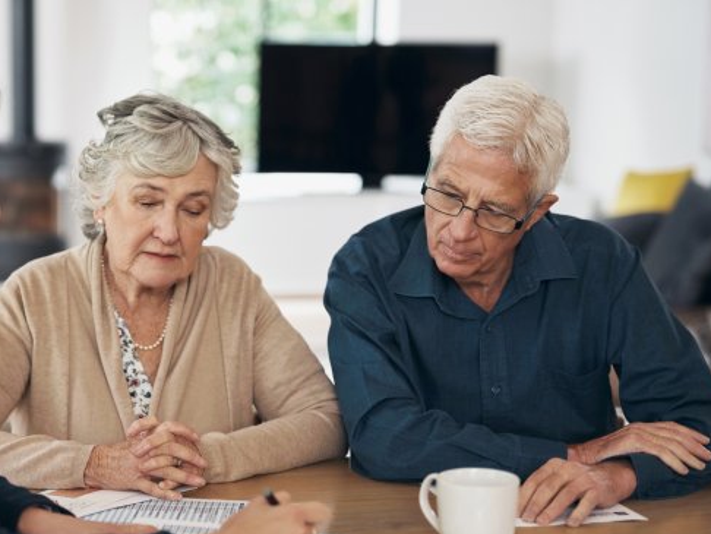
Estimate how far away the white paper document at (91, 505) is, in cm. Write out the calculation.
Edges: (53, 501), (151, 497)
Physical size ≈ 12.8 cm
Apparent size = √((151 − 53)² + (501 − 497)²) = 98 px
Focal length ≈ 1300 px
Depth = focal length × physical size ÷ apparent size = 1300 × 12.8 ÷ 98 = 169.8 cm
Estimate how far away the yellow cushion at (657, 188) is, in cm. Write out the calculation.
Edges: (612, 214), (692, 170)
Physical size ≈ 40.7 cm
Apparent size = √((692 − 612)² + (214 − 170)²) = 91 px
Depth = focal length × physical size ÷ apparent size = 1300 × 40.7 ÷ 91 = 581.4 cm
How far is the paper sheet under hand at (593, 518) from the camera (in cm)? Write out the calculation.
Edges: (516, 522), (643, 515)
Physical size ≈ 16.2 cm
Apparent size = √((643 − 516)² + (522 − 515)²) = 127 px
Depth = focal length × physical size ÷ apparent size = 1300 × 16.2 ÷ 127 = 165.8 cm
